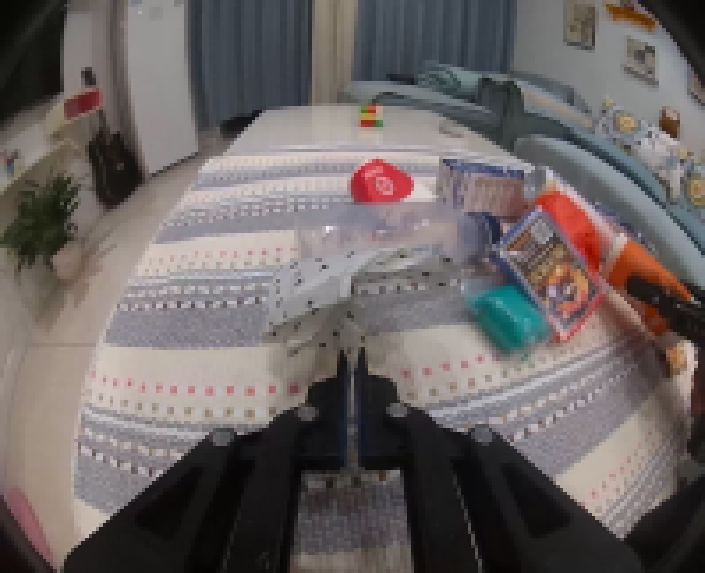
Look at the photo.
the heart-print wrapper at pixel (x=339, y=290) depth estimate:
3.7 in
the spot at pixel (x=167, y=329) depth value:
6.4 in
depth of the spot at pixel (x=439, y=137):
22.4 in
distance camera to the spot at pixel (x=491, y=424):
5.1 in
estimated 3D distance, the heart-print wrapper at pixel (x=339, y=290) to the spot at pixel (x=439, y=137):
25.5 in
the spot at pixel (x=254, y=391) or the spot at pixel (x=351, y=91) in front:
the spot at pixel (x=254, y=391)
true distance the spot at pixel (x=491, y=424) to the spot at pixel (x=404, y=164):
15.2 in
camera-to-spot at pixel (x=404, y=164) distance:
15.5 in
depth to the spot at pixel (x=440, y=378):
5.9 in
